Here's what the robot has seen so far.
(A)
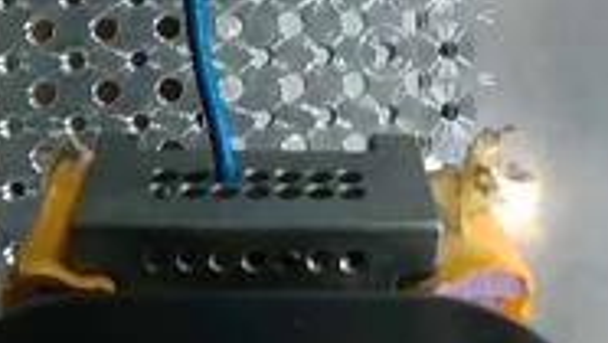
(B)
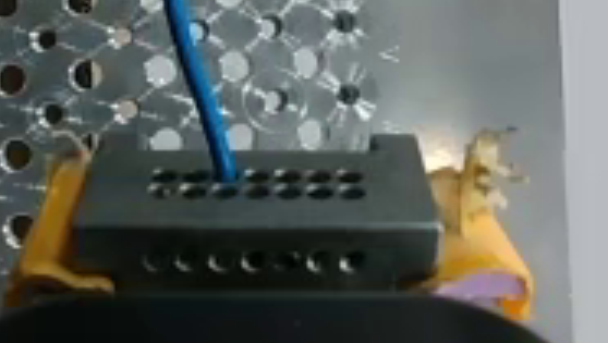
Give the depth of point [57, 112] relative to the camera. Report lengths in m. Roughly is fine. Depth: 0.26m.
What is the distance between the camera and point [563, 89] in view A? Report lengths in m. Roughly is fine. 0.33m.
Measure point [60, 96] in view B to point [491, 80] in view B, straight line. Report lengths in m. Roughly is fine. Just about 0.12m.
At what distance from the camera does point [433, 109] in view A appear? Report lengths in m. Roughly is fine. Approximately 0.32m.
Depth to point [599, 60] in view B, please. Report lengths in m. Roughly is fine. About 0.29m.
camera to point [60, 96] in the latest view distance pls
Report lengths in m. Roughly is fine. About 0.26m.
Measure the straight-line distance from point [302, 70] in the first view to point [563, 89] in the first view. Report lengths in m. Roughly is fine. roughly 0.09m
